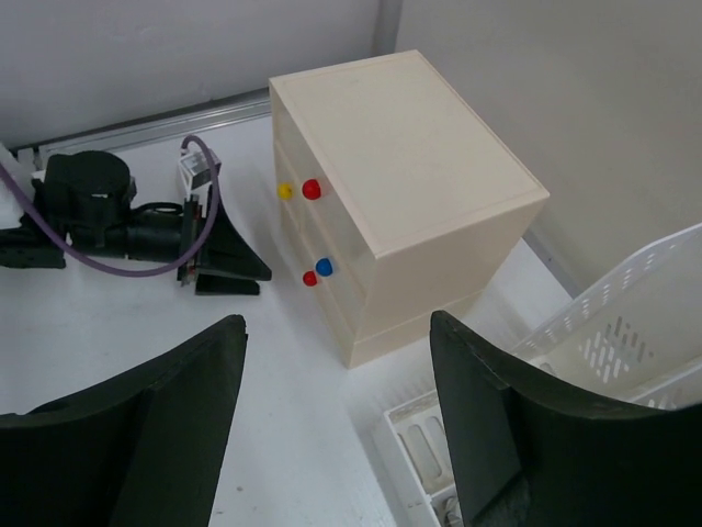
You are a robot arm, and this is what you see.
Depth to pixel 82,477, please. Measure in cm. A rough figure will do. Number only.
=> 6
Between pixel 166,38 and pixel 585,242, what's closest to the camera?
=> pixel 585,242
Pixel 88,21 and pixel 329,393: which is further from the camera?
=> pixel 88,21
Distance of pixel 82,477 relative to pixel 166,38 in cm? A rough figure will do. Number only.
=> 80
